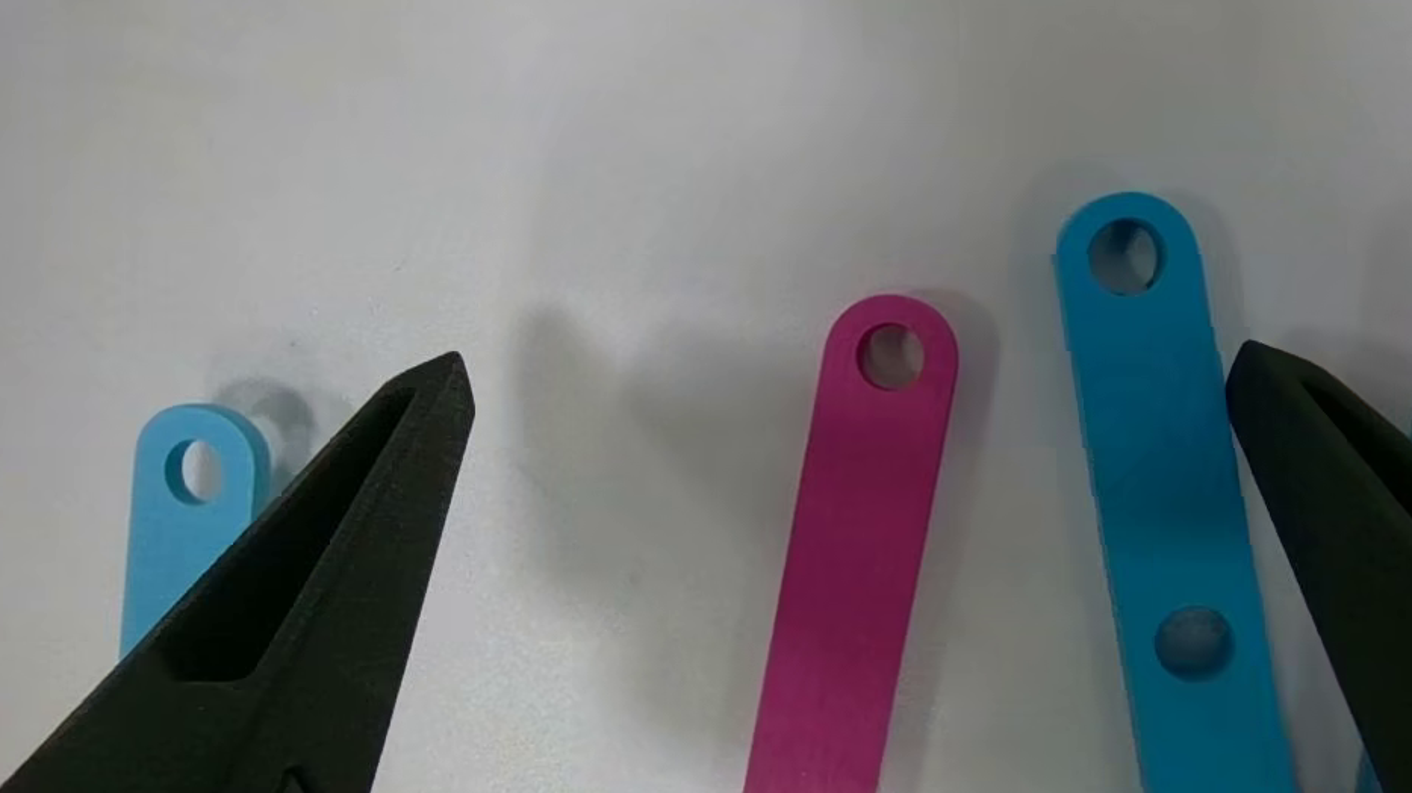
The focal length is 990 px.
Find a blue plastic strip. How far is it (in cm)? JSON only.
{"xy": [1212, 749], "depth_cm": 12.6}
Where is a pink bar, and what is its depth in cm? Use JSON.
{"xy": [877, 432], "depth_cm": 13.2}
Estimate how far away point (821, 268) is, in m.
0.140
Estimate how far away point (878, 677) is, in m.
0.133
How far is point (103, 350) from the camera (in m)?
0.159
